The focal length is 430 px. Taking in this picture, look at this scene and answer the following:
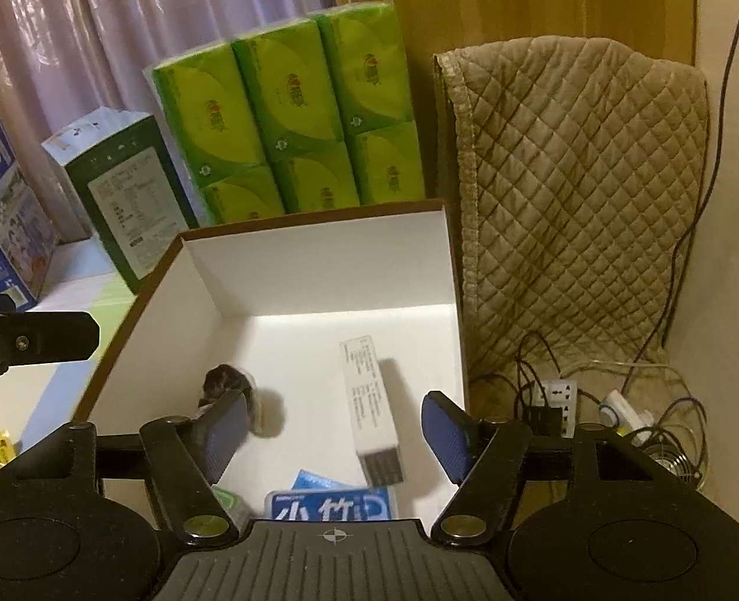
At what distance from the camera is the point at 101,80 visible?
1.076 m

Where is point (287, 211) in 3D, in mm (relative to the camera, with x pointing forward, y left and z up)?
(466, 89, 97)

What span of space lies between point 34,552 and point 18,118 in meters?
1.786

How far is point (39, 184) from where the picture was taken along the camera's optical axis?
4.050ft

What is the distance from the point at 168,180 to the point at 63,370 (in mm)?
271

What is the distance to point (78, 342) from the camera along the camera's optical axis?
15.0cm

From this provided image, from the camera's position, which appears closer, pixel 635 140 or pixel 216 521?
pixel 216 521

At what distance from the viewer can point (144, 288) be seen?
1.085 feet

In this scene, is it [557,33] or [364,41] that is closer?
[364,41]

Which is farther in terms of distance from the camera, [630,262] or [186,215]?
[630,262]

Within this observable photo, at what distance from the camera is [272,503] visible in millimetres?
258

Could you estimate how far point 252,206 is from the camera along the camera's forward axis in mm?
446

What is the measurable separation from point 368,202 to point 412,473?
303 millimetres

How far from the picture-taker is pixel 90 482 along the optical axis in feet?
0.193

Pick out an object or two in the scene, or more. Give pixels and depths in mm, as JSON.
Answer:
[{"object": "quilted beige cover", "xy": [570, 194], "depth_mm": 535}, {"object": "blue packet", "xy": [328, 504], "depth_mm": 258}, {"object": "power strip", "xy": [563, 399], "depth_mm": 624}]

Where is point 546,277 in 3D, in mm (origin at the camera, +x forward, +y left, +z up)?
(620, -265, 33)

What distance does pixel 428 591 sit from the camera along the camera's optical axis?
0.150 feet

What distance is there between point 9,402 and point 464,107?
2.179ft
